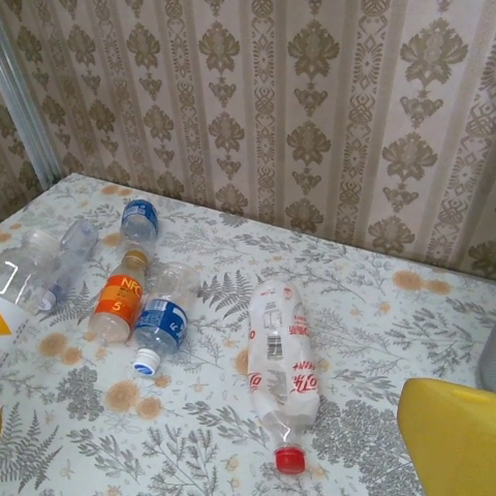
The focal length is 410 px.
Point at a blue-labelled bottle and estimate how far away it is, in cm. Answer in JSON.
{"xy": [160, 333], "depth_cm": 51.7}
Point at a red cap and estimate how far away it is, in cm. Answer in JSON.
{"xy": [290, 462], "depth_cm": 40.3}
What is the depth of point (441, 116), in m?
0.498
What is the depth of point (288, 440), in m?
0.435
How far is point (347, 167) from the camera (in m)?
0.607
